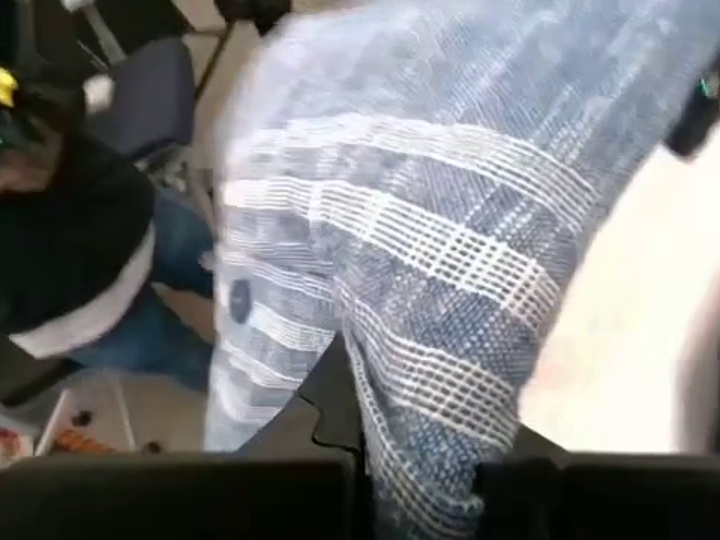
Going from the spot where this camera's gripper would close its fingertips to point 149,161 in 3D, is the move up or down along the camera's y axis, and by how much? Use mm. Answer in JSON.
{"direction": "up", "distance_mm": 364}

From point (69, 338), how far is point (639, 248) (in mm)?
912

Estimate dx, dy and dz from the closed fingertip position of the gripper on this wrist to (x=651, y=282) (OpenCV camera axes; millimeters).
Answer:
(278, -7, 377)

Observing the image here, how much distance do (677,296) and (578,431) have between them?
0.517 feet

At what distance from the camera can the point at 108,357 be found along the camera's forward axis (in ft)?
3.158

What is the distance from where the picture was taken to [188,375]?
3.850 feet

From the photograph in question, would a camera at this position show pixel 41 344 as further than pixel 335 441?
Yes

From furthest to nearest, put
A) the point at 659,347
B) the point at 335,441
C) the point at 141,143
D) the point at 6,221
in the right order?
the point at 141,143 > the point at 6,221 > the point at 659,347 > the point at 335,441

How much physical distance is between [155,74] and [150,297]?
2.941 ft

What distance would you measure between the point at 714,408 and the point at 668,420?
0.118ft

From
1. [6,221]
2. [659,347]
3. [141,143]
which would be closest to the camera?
[659,347]

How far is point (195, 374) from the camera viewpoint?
1.196 meters

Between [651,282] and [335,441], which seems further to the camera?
[651,282]

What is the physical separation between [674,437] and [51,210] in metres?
0.870

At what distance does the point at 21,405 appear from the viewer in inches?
48.16

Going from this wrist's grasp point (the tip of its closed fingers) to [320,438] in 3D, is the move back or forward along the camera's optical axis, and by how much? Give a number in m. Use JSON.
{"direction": "back", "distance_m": 0.049}

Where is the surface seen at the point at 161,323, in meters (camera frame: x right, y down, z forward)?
(-0.437, 0.117, 1.032)

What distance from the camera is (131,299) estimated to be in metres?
0.921

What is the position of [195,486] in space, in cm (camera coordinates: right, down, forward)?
(-1.2, 1.5, 3.4)

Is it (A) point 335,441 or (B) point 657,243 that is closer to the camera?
(A) point 335,441

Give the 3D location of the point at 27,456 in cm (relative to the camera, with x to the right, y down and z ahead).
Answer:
(-132.3, 74.4, 181.8)

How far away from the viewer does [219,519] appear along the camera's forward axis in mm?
34

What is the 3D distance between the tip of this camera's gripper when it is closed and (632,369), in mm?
437

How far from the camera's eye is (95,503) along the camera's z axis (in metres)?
0.033

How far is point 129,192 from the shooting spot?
88.2 centimetres

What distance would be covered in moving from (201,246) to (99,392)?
1.123 metres

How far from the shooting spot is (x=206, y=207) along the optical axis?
1851 millimetres
